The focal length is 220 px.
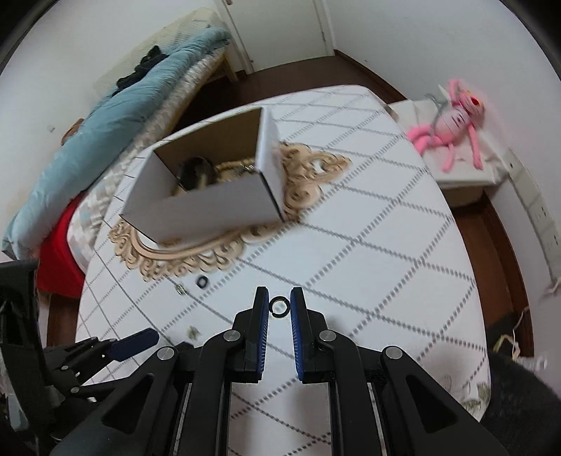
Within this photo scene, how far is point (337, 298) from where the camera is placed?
0.544 feet

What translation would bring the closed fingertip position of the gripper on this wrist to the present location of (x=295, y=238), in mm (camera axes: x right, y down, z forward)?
(14, -36, 73)

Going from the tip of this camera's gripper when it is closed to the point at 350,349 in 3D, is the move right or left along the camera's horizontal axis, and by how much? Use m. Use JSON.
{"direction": "right", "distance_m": 0.024}

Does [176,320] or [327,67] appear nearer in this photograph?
[176,320]

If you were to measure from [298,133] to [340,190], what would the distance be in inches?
4.89

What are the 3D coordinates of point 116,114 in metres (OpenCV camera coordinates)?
(-0.461, -0.351, 0.405)

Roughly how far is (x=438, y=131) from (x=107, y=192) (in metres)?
0.961

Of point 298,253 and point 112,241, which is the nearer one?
point 298,253

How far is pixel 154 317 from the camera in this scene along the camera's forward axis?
0.201m

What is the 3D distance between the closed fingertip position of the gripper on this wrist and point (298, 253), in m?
0.071

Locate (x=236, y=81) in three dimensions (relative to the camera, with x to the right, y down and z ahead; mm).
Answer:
(-410, -1516, 1667)

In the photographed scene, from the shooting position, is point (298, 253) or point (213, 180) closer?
point (298, 253)

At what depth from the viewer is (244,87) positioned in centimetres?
152.0

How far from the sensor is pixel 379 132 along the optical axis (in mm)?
243

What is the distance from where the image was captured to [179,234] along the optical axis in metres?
0.234

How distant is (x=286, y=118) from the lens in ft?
1.013

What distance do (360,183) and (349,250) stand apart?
0.079m

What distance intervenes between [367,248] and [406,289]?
0.050 metres

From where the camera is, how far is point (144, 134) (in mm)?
515

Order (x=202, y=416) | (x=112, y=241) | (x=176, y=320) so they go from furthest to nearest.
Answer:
(x=112, y=241)
(x=176, y=320)
(x=202, y=416)

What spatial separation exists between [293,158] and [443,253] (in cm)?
20.1

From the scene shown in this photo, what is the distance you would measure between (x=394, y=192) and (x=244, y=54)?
2.203 meters

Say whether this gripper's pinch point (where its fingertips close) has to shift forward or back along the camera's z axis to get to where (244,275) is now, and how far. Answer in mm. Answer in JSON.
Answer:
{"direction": "forward", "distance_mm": 69}

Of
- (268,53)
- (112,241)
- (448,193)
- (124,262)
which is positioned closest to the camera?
(124,262)

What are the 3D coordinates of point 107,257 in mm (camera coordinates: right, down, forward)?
(-288, 32, 278)

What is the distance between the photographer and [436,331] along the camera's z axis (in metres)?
0.127

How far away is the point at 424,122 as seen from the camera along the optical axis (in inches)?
21.40
